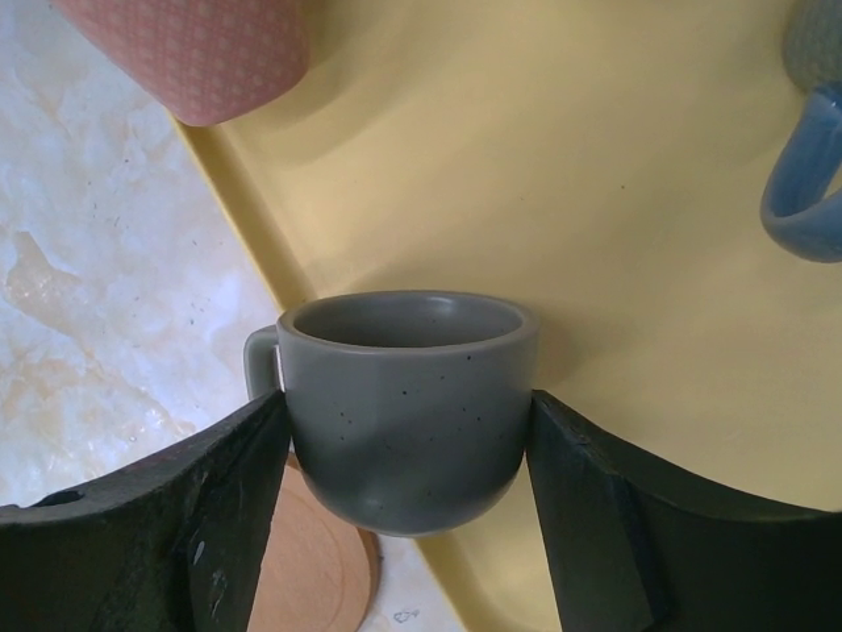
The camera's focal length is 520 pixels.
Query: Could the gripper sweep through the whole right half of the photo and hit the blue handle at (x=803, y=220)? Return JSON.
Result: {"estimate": "yes"}
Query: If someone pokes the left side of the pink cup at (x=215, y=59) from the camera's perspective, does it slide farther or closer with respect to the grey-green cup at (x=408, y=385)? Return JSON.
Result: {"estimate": "closer"}
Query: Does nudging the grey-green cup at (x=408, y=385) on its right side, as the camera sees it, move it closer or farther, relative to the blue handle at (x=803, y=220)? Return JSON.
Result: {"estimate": "farther"}
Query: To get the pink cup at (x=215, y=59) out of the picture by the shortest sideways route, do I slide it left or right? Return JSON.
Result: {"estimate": "left"}
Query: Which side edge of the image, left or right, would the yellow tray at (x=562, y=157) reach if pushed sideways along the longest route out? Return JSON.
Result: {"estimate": "left"}
